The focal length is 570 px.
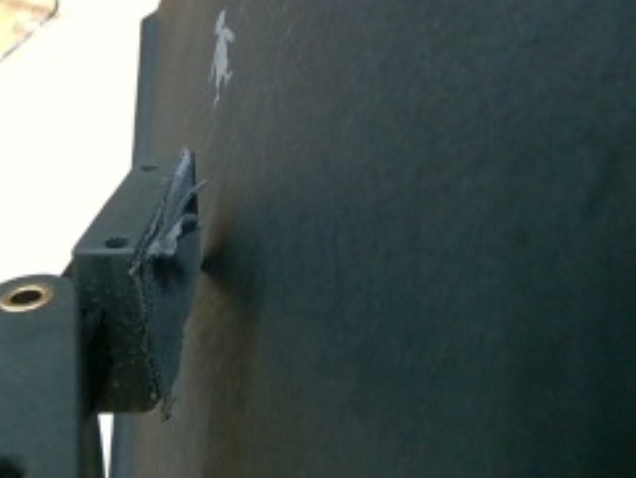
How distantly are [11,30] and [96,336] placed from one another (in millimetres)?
275

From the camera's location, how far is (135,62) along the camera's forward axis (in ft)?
0.874

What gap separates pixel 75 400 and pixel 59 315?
0.050ft

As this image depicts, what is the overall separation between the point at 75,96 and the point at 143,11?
0.216ft

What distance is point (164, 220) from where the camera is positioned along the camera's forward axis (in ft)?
0.301

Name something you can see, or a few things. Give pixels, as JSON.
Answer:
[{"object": "dark cover", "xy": [531, 212]}]

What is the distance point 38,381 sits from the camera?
2.34 inches

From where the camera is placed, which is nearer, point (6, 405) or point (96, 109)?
point (6, 405)

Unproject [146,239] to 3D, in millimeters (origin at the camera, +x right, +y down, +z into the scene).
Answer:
(-25, 0, 83)

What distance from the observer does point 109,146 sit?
236 millimetres

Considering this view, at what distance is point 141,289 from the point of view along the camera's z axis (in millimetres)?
80

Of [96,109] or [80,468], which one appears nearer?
[80,468]

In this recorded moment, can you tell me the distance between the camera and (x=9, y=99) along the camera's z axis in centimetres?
25.9

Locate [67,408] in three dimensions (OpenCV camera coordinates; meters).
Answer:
(-0.025, 0.017, 0.056)

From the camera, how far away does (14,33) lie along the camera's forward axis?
28.7cm

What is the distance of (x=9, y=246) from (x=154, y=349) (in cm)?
15.7

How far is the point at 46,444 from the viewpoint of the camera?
2.06 inches
